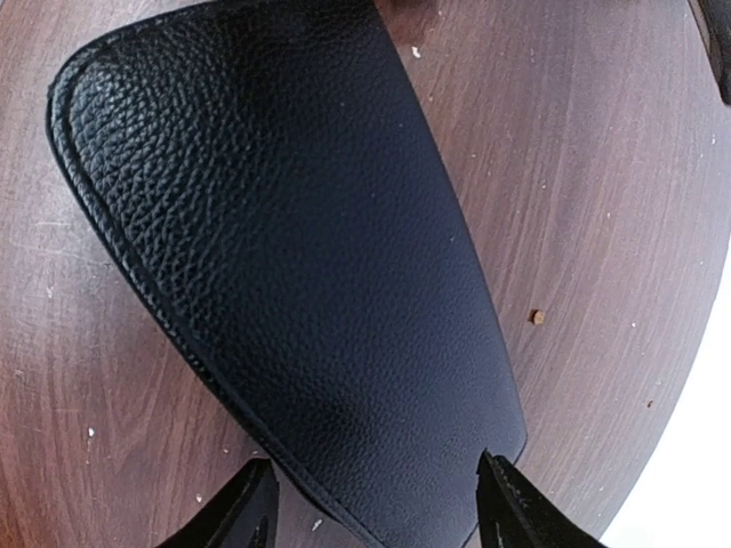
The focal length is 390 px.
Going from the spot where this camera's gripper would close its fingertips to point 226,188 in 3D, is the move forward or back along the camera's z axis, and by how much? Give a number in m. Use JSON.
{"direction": "back", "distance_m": 0.018}

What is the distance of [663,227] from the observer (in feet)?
0.843

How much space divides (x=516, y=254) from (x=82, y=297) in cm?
18.5

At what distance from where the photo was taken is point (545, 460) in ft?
0.823

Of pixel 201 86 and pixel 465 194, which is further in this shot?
pixel 465 194

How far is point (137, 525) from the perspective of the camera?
12.7 centimetres

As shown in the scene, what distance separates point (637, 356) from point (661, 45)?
0.885 feet

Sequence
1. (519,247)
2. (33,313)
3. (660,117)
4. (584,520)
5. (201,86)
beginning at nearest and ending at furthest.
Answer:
(201,86) → (33,313) → (519,247) → (660,117) → (584,520)

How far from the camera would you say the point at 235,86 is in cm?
7.2

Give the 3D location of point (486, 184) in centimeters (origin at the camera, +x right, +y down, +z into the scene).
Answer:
(5.1, -3.9, 16.3)

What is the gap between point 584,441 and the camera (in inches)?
10.83

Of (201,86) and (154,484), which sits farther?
(154,484)

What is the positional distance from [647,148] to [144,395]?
33.0 centimetres

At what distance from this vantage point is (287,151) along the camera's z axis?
8.2 centimetres

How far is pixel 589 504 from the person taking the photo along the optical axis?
1.121 feet

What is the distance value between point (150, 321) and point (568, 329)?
0.222 meters

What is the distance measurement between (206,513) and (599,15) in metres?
0.296

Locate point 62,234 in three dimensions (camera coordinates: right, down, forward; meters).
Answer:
(-0.100, -0.012, 0.097)

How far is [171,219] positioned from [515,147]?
0.501ft

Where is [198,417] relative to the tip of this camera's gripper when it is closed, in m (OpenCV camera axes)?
(-0.068, 0.001, 0.039)

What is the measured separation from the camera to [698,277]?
33.2 centimetres

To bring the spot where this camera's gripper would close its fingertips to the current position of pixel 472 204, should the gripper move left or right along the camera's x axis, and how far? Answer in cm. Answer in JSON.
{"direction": "right", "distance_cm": 4.2}

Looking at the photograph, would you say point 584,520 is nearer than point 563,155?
No

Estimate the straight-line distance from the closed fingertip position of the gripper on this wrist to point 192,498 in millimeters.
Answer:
101

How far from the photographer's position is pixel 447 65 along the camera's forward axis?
142 millimetres

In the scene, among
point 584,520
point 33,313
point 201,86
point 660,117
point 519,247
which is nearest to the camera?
point 201,86

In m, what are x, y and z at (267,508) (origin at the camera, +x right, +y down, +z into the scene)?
(-0.028, 0.064, 0.089)
